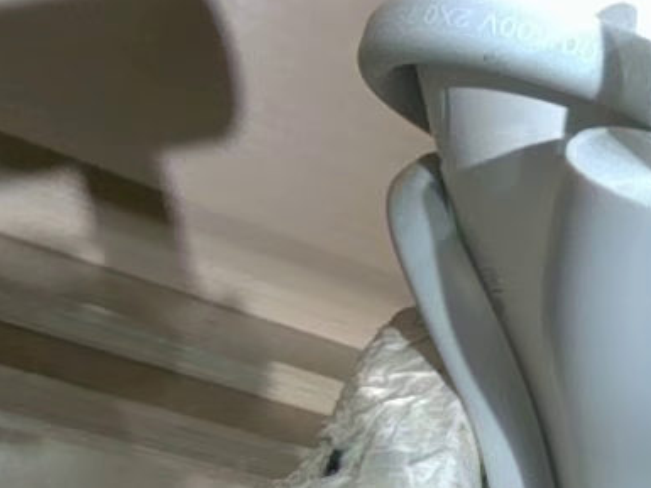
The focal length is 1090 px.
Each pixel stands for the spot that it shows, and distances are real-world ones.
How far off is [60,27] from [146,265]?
0.402ft

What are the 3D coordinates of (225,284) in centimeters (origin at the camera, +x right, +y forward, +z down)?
(-5.1, 62.8, 2.3)

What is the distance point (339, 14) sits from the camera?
61.4 centimetres

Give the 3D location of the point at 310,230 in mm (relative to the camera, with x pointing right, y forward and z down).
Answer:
(-5, 633, -7)

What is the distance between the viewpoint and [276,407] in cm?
49.1

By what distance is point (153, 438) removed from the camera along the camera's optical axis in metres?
0.427

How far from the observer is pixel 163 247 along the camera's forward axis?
2.034 ft

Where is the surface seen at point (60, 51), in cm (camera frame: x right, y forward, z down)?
(-12.4, 59.9, -9.2)

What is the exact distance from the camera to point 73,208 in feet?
1.995

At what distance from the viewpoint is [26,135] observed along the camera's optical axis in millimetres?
598

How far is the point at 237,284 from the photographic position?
62.9cm

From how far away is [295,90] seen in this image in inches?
24.52

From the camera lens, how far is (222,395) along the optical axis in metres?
0.482
